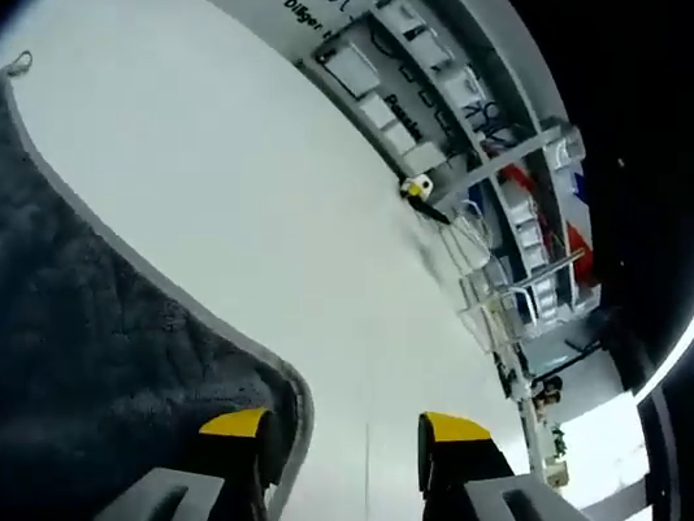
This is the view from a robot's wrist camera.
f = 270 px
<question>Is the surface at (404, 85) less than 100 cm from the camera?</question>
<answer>No</answer>
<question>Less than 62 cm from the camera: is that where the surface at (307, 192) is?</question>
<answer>Yes</answer>
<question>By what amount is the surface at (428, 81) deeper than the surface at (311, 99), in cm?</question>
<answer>143.2 cm</answer>
